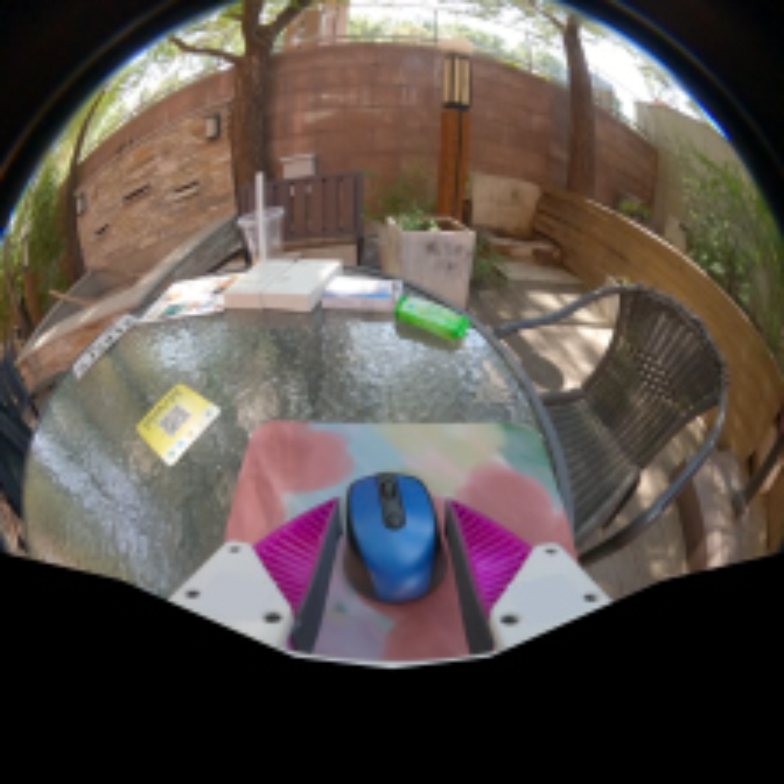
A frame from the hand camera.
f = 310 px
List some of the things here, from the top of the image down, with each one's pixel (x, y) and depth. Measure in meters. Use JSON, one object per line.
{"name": "wooden bench", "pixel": [323, 208], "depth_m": 0.955}
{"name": "clear plastic cup", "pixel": [274, 218], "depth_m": 0.436}
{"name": "stone planter", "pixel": [439, 264], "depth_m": 1.573}
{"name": "white box", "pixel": [299, 285], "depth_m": 0.398}
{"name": "white box", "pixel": [344, 292], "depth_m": 0.400}
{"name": "green plastic packet", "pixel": [411, 309], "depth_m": 0.363}
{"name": "yellow QR code card", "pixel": [180, 418], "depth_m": 0.258}
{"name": "colorful mouse pad", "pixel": [502, 470], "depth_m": 0.230}
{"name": "blue computer mouse", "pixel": [393, 547], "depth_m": 0.152}

